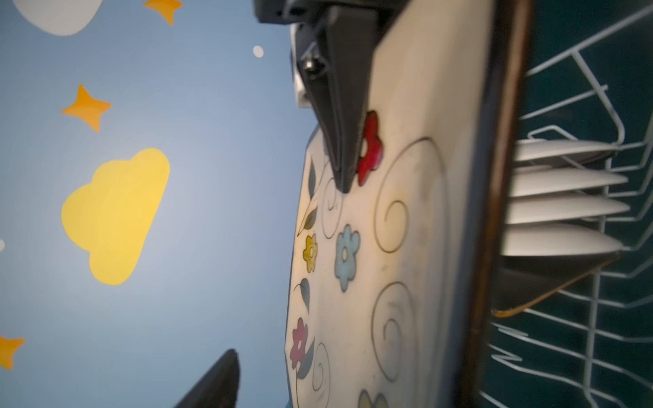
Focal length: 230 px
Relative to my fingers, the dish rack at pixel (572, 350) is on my right.
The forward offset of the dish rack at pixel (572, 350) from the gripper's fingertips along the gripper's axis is 8.9 cm.
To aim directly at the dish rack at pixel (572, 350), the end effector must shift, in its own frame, down.
